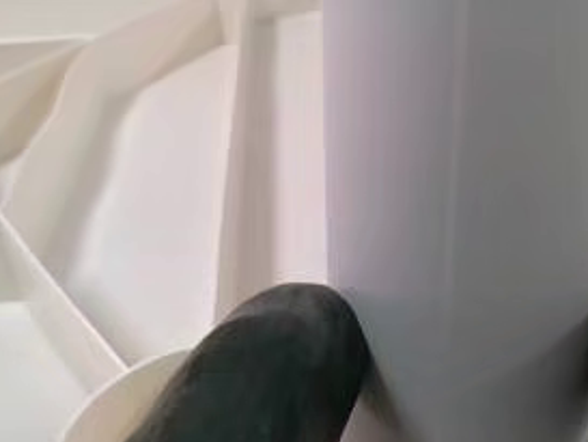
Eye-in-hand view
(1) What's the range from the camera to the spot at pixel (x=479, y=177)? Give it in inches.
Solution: around 3.1 in
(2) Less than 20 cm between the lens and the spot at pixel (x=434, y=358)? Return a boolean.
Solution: true
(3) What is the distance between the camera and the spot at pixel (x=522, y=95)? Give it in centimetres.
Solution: around 7.5 cm
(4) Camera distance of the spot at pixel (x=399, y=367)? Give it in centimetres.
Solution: around 9.0 cm
